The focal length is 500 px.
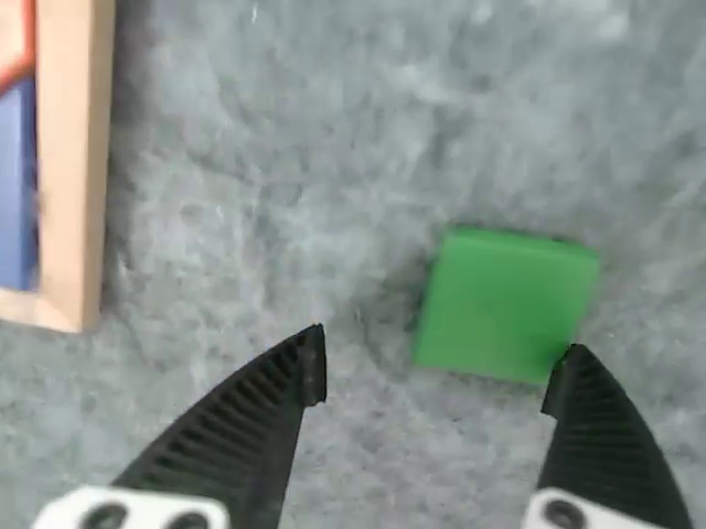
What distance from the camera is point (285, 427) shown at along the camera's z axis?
0.323 feet

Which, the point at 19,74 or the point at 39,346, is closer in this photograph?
the point at 19,74

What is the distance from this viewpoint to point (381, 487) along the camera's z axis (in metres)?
0.162

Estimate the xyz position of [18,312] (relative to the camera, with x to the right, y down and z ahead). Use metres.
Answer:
(-0.083, 0.013, 0.127)

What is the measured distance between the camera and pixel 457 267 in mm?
118

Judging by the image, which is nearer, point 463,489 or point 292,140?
point 292,140

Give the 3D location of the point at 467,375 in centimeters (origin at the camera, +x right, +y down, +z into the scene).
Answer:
(3.4, 3.2, 14.2)

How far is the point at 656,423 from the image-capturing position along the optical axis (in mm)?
150

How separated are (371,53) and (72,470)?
15.4 cm

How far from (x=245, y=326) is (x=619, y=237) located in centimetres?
9.7

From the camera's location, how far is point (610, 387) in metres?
0.103

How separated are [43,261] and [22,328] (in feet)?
0.096

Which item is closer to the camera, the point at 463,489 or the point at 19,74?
the point at 19,74

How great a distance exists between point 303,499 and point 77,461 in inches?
2.85

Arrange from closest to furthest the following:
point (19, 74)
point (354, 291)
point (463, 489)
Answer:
point (19, 74) → point (354, 291) → point (463, 489)

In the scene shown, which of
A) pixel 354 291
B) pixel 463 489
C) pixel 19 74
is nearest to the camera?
pixel 19 74

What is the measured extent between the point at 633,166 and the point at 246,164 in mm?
89

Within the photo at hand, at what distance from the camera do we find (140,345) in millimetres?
137

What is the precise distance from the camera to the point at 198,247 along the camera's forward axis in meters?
0.125

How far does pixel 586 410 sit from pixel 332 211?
0.068m

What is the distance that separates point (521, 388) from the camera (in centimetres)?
14.5

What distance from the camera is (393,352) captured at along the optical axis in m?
0.138

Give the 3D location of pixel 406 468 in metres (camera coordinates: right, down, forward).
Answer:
(0.018, 0.066, 0.159)
